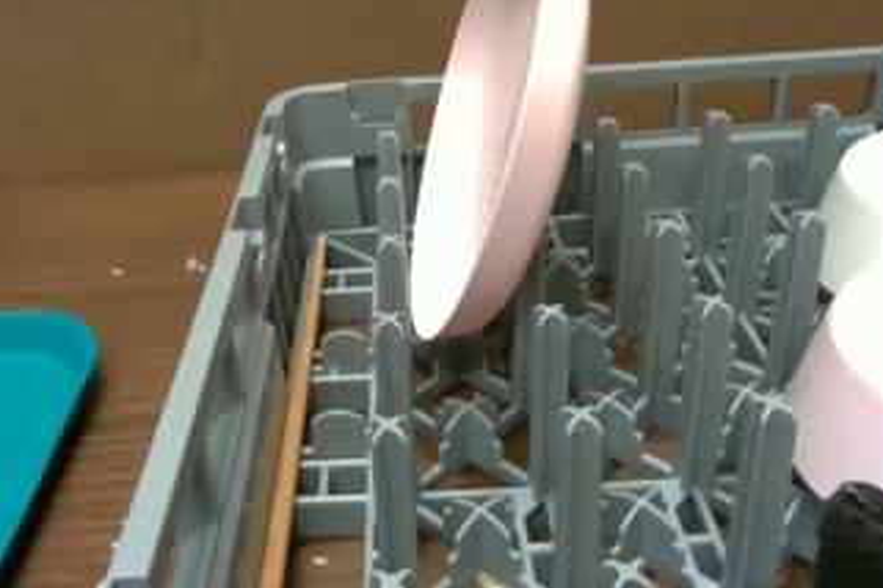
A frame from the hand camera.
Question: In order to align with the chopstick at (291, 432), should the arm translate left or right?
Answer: left

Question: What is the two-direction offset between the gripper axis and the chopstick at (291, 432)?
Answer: left 0.039 m / down 0.157 m

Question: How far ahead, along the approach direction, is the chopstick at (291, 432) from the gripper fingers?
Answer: 0.210 m

